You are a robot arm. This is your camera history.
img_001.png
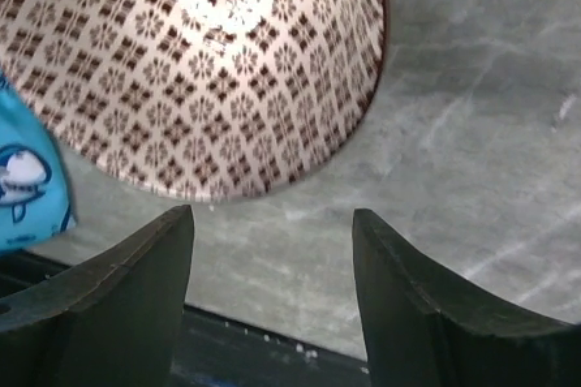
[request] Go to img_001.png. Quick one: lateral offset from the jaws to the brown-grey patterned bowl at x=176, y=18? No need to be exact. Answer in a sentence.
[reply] The TCP must translate sideways to align with the brown-grey patterned bowl at x=176, y=18, by 36 mm to the left.
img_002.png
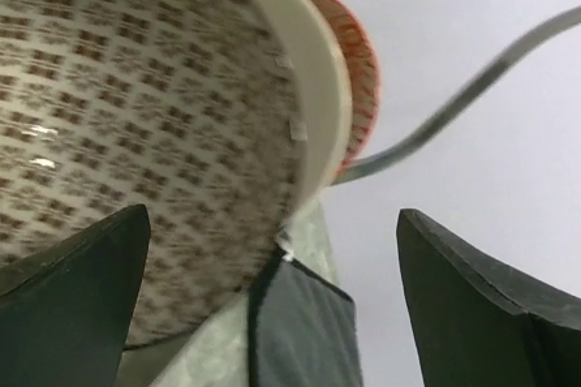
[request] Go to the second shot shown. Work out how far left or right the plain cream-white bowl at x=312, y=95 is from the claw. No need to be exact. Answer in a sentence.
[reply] Compared with the fingertips, the plain cream-white bowl at x=312, y=95 sits off to the side by 13 mm to the right.
